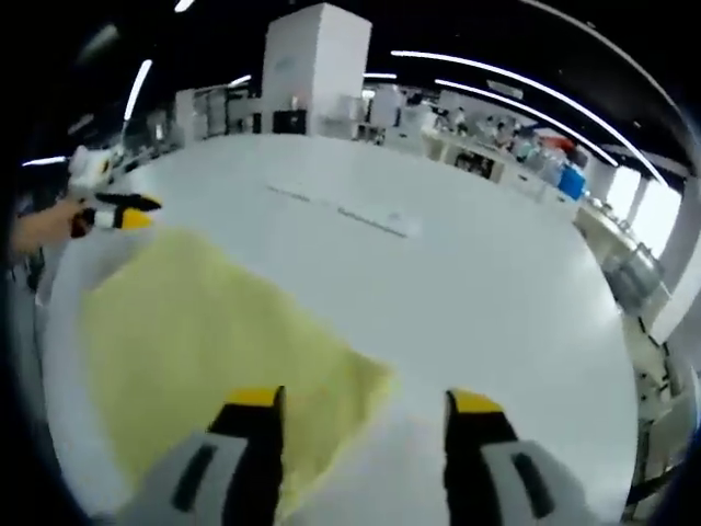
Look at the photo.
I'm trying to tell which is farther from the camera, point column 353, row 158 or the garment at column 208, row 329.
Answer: Point column 353, row 158
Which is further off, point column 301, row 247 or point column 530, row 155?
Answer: Point column 530, row 155
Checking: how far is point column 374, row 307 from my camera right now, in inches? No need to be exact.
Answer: About 8 inches
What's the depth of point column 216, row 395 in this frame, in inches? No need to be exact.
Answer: About 5 inches
